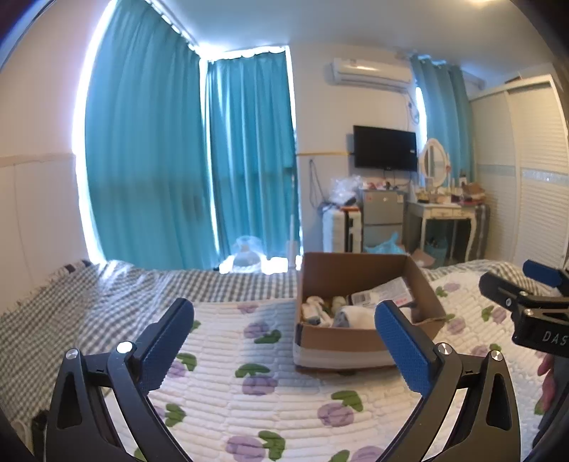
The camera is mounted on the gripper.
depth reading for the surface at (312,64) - 174 centimetres
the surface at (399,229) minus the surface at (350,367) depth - 153 centimetres
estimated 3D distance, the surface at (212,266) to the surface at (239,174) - 98 centimetres
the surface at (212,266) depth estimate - 214 centimetres
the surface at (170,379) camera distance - 25 centimetres
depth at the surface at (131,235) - 103 centimetres
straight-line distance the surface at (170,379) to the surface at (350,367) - 27 centimetres
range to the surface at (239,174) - 216 centimetres
